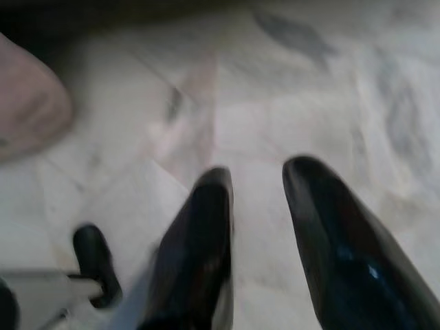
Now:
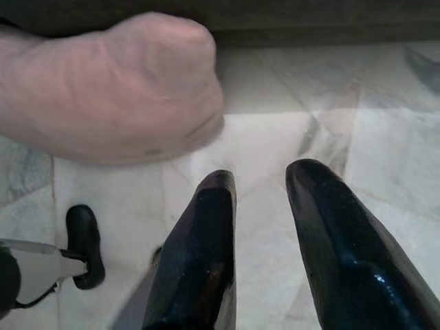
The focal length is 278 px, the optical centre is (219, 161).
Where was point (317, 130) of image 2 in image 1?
[180, 100]
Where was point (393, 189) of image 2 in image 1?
[264, 145]
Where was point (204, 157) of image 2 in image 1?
[73, 144]
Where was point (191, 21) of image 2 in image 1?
out of view
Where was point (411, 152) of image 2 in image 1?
[275, 107]
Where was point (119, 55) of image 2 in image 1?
out of view
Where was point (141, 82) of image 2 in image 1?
out of view
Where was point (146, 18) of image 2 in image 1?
out of view
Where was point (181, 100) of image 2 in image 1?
out of view
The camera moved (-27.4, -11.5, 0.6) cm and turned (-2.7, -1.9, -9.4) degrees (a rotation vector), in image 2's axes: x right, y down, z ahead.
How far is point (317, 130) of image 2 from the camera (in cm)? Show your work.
Same point in image 1: (180, 100)
Lens distortion: small
With the camera's turn undone = (180, 100) rotated by (2.7, 1.9, 9.4) degrees = (201, 82)
Shift in x = 201 - 317 = -116 px
Pixels from centre = 201 - 219 = -18 px
Depth = (focal length * move right - pixels from centre * move ahead) / shift = (278 * (-27.4) - (-18) * 0.6) / (-116) = (-7617.2 - (-10.8)) / (-116) = -7606.4 / (-116) = 65.6 cm
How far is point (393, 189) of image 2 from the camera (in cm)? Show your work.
Same point in image 1: (264, 145)
Lens distortion: small
With the camera's turn undone = (264, 145) rotated by (2.7, 1.9, 9.4) degrees = (277, 140)
Shift in x = 277 - 393 = -116 px
Pixels from centre = 277 - 219 = 58 px
Depth = (focal length * move right - pixels from centre * move ahead) / shift = (278 * (-27.4) - 58 * 0.6) / (-116) = (-7617.2 - 34.8) / (-116) = -7652 / (-116) = 66.0 cm
